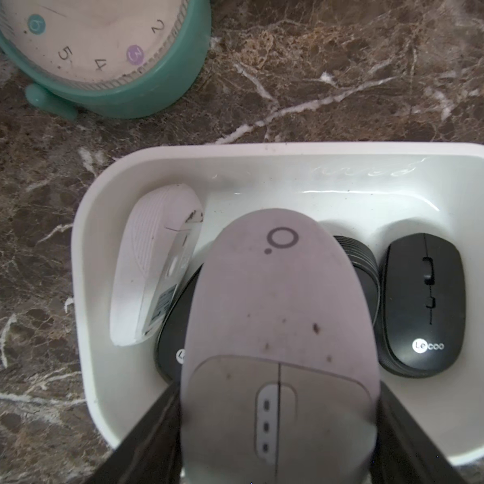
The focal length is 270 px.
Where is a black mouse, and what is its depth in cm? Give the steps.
Location: (420, 331)
Opposite edges: (381, 301), (465, 310)
Span in the image = √((465 − 381)² + (310 − 301)²) = 84 px
Actual span ≈ 5.6 cm
Depth = focal length × actual span / span in the image = 270 × 5.6 / 84 = 18.0 cm
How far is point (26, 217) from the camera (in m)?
0.196
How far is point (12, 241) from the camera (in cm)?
19.8
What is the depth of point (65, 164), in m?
0.193
